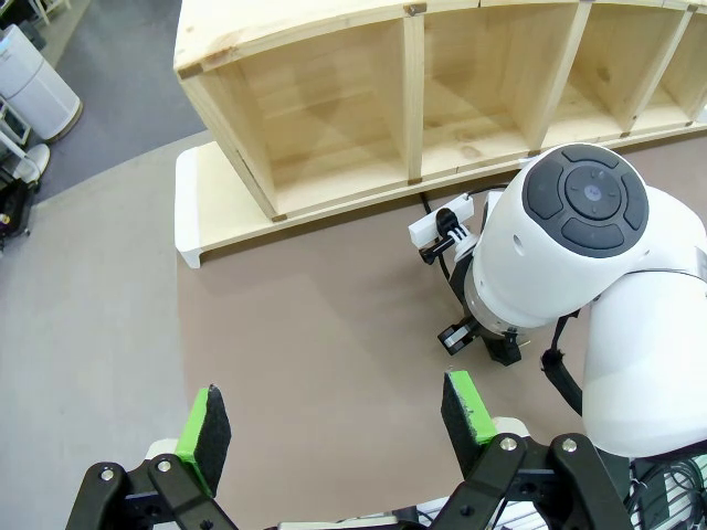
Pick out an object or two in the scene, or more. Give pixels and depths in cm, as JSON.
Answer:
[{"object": "small white power strip", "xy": [422, 232], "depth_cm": 40.9}, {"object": "shelf", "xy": [331, 123], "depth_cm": 57.3}]

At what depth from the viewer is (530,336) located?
19.02 inches

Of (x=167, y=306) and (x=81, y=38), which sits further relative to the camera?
(x=81, y=38)

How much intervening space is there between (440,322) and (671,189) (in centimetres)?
49.7

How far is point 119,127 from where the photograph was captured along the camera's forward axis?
140.0 centimetres

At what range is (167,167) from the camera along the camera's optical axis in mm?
1312

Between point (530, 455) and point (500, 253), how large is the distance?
0.150m

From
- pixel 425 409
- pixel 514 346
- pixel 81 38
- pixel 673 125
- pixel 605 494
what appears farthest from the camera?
pixel 81 38

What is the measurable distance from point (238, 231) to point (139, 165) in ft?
3.554

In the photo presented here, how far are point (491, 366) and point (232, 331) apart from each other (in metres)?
0.358

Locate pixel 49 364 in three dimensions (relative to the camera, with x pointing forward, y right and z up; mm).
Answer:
(1109, -1082, -336)

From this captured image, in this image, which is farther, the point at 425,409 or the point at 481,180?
the point at 481,180

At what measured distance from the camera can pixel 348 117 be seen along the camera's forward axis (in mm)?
574

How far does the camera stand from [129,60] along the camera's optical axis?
5.186 feet

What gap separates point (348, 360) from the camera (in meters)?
0.517

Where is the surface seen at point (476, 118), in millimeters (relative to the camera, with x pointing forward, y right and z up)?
(545, 183, 225)

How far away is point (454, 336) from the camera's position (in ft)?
1.360

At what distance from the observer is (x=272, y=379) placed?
0.520 metres
